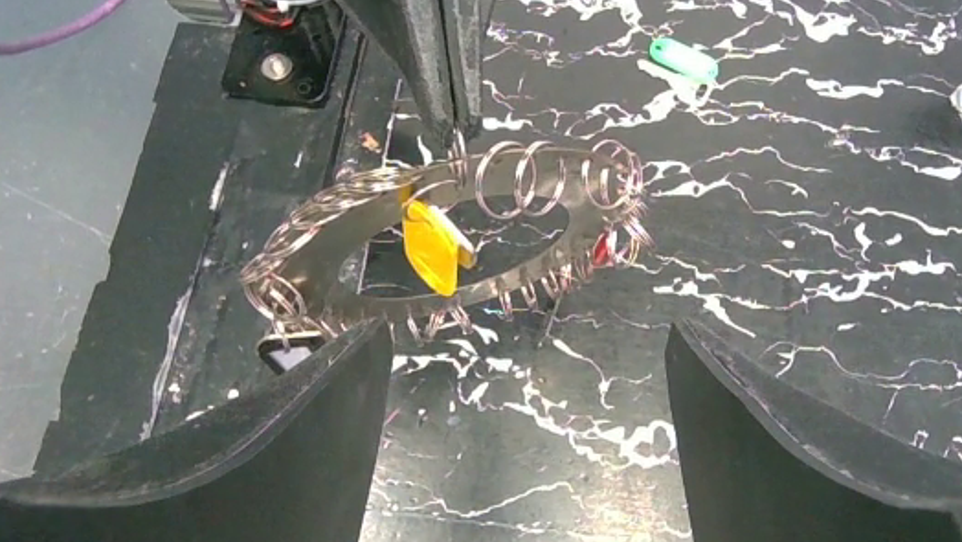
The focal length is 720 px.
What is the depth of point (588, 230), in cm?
21.9
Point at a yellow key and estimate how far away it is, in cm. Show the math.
Position in the image: (437, 245)
Edge pixels: (404, 217), (458, 272)
Span in the image = sqrt((458 - 404)**2 + (272 - 217)**2) = 77 px
Actual span ~ 2.2 cm
Depth = focal length * actual span / span in the image = 720 * 2.2 / 77 = 20.6 cm
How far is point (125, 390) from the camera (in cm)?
39.9
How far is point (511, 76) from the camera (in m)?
0.48
